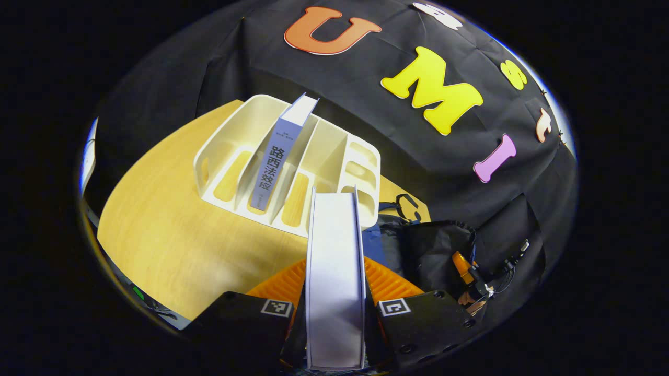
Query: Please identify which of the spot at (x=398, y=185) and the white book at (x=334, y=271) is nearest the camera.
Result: the white book at (x=334, y=271)
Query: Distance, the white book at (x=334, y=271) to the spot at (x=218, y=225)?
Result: about 10.8 inches
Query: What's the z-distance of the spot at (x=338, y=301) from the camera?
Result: about 3.4 inches
